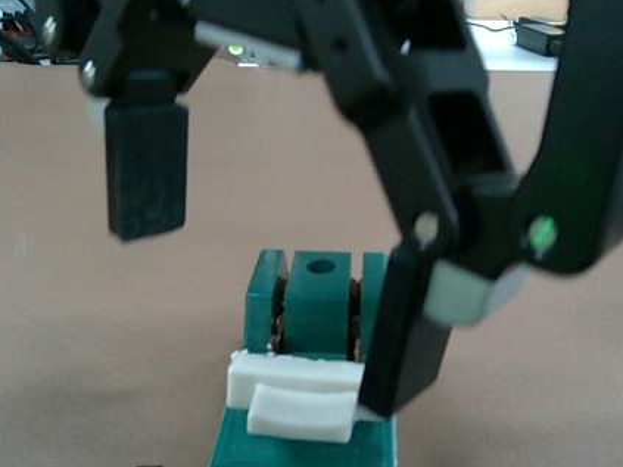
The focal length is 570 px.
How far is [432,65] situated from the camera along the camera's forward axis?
117mm

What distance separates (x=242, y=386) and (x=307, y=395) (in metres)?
0.016

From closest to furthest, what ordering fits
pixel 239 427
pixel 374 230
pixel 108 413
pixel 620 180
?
pixel 620 180
pixel 239 427
pixel 108 413
pixel 374 230

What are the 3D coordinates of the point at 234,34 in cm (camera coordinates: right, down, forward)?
(-1.7, -4.4, 13.3)

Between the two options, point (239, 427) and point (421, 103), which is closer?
point (421, 103)

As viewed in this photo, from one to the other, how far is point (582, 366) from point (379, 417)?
0.371 feet

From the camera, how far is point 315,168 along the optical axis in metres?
0.388

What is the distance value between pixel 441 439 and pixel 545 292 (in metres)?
0.106

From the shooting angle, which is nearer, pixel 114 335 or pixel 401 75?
pixel 401 75

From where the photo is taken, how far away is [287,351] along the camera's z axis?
163mm

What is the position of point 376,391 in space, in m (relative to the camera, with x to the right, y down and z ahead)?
(0.014, 0.034, 0.118)

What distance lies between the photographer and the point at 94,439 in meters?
0.178

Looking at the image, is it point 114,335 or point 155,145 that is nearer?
point 155,145

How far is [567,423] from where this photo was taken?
0.174 m

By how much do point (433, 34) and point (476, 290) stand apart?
0.057 metres

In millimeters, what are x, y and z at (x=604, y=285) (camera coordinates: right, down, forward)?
(135, 23, 249)

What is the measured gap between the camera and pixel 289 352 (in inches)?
6.41

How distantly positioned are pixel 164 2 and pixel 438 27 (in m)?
0.066

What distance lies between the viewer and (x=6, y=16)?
726 millimetres

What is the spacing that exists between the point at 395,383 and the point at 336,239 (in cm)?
18.3

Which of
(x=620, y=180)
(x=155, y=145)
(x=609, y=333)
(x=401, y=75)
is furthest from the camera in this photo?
(x=609, y=333)

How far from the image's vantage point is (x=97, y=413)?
0.189 metres

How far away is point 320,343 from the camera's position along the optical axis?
0.161 metres
